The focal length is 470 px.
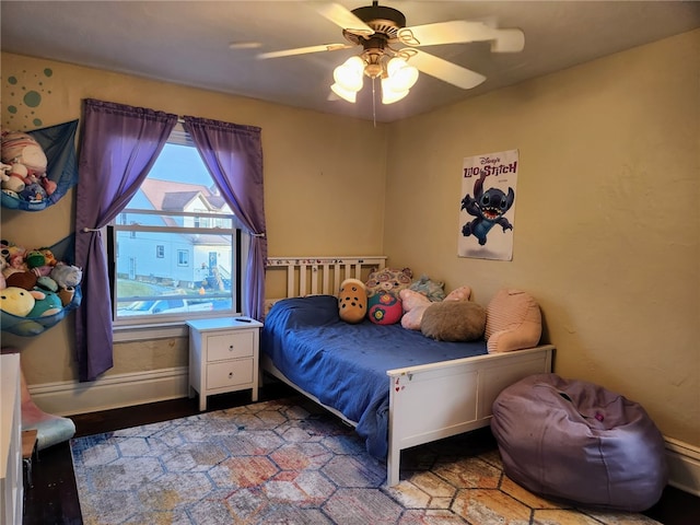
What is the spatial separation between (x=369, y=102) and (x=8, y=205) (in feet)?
8.40

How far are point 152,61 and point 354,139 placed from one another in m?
1.87

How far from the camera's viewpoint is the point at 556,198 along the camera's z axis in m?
3.03

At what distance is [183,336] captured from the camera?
3.59m

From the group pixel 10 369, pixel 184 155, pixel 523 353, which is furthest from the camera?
pixel 184 155

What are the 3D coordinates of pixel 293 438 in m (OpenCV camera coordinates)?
(-0.35, 1.09, 2.91)

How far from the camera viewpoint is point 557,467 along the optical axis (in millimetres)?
2223

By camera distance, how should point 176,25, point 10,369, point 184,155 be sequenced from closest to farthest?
point 10,369 → point 176,25 → point 184,155

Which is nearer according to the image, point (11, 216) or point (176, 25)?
point (176, 25)

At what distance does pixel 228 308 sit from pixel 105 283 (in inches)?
38.3

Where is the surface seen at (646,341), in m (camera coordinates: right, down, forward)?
(1.65, 0.44, 2.59)

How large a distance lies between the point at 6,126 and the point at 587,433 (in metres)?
3.71

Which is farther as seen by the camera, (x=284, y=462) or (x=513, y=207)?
(x=513, y=207)

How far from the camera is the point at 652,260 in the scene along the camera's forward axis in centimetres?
256

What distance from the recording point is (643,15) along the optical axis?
224 centimetres

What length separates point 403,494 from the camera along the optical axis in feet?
7.56

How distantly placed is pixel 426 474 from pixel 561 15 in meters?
2.42

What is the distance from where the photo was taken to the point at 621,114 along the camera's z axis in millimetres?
2689

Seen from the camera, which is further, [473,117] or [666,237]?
[473,117]

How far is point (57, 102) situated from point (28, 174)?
0.61m

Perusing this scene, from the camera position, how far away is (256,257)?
374 cm

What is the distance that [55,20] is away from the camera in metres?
2.42

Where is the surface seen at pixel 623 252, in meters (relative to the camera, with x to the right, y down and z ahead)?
(1.58, -0.06, 2.69)
